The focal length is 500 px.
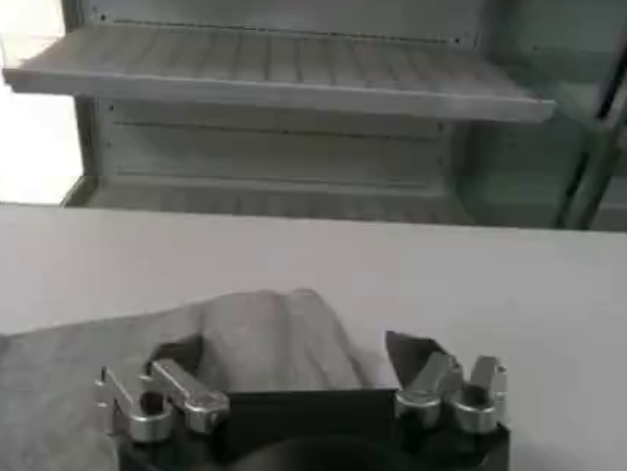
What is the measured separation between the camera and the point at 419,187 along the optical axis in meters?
1.308

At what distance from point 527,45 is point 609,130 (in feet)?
0.977

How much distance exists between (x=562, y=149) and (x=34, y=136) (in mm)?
1403

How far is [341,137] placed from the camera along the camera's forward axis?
1240mm

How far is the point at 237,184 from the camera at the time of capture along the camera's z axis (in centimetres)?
124.9

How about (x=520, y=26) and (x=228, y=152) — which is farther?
(x=228, y=152)

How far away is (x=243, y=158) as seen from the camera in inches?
49.26

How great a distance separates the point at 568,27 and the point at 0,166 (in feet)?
5.155

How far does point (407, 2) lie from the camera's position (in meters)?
1.106

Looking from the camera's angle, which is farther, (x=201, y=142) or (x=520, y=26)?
(x=201, y=142)

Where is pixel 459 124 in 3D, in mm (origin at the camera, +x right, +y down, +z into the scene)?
(353, -269, 1225)

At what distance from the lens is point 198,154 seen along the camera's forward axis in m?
1.239

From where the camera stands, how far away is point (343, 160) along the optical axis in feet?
4.174

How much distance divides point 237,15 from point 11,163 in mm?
918

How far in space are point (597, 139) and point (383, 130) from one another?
0.539 metres

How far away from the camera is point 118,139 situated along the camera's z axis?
1.207 meters

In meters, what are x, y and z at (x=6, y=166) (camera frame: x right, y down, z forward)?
(-0.972, -0.219, 1.504)

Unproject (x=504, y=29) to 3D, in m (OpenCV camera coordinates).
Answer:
(0.394, -0.427, 1.050)

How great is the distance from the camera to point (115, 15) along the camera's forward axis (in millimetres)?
1066

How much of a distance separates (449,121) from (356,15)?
1.108 ft
